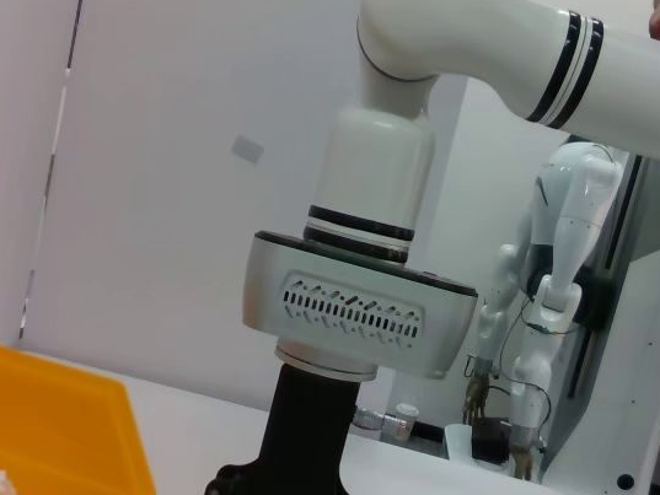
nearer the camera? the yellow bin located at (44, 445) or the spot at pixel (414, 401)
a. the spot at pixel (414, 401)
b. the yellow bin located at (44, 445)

b. the yellow bin located at (44, 445)

